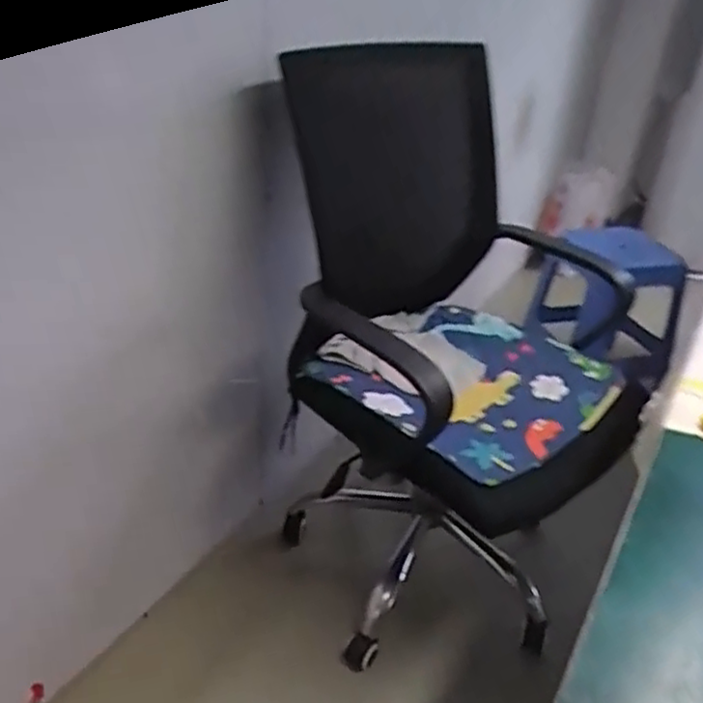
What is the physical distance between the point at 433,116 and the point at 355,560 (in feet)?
2.858

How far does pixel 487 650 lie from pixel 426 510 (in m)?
0.289

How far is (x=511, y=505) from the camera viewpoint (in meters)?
1.034

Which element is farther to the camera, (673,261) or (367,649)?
(673,261)

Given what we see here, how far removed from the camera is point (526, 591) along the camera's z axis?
1.334 meters

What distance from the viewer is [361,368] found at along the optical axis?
1208mm

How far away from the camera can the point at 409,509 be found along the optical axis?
144.0 cm

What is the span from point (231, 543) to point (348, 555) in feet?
0.819

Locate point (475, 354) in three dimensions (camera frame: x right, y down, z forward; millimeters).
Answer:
(240, 7, 1339)

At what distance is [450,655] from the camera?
1.286 meters

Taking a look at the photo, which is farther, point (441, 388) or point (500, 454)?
point (500, 454)

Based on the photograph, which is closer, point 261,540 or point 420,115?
point 420,115

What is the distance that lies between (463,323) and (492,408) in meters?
0.262

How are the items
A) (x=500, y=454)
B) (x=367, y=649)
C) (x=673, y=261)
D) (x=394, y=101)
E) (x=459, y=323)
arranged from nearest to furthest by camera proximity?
(x=394, y=101) < (x=500, y=454) < (x=367, y=649) < (x=459, y=323) < (x=673, y=261)

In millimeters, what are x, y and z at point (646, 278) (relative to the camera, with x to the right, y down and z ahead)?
(769, -190, 1807)

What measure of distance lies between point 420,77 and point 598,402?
61.7 cm

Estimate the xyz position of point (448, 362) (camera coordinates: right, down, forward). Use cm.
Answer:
(17.4, 2.0, 124.3)

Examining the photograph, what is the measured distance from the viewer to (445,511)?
1.430 metres

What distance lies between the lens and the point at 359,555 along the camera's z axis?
141.1 centimetres

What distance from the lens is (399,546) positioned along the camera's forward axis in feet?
4.549

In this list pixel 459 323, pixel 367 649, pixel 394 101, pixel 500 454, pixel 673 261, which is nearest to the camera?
pixel 394 101

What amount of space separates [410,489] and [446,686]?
378 millimetres

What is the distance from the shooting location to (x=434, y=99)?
39.58 inches
